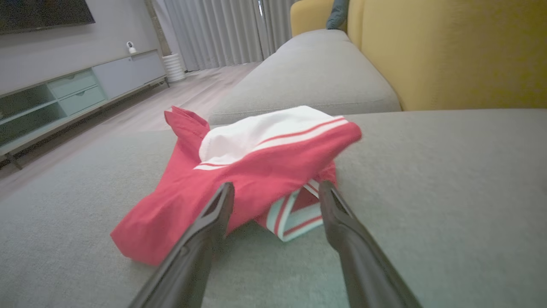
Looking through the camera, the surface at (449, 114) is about 0.319 meters away.
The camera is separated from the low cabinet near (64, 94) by 1.750 meters.
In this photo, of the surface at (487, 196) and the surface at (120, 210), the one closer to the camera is the surface at (487, 196).
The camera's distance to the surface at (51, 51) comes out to 1.853 meters.
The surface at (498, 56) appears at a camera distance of 0.360 meters.
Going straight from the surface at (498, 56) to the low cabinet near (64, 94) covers 2.671 meters.
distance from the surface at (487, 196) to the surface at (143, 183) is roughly 0.379 meters
